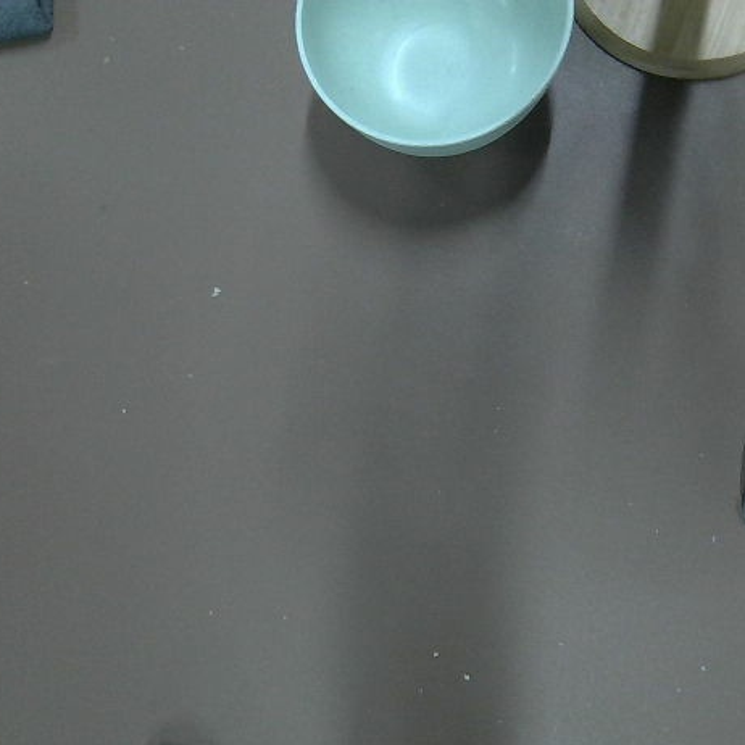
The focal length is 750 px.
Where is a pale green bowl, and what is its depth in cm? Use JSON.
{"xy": [431, 76], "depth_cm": 40.6}
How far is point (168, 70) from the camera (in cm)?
43.2
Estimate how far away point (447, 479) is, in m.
0.393
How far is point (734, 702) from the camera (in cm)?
36.7
